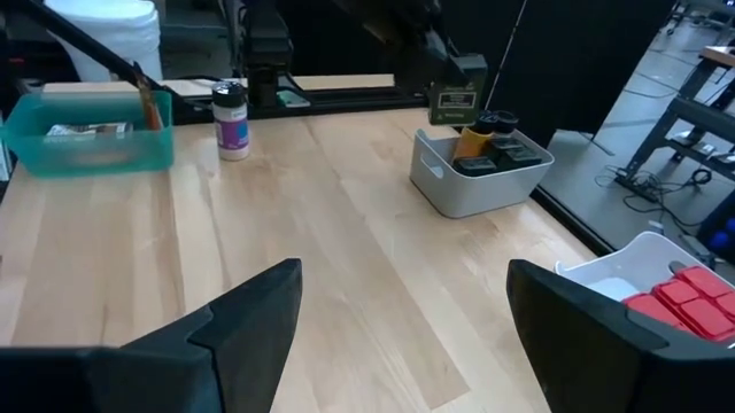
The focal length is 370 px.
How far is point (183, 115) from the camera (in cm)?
63.8
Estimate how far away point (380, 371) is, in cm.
36.1
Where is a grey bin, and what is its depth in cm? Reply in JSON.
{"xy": [463, 195], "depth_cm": 52.3}
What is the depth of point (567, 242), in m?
0.55
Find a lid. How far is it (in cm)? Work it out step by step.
Pixel: (227, 91)
Edge pixels: (213, 94), (246, 94)
Span in the image = 246 - 213 = 33 px
Physical span ≈ 4.5 cm
Depth = focal length * physical span / span in the image = 370 * 4.5 / 33 = 50.5 cm
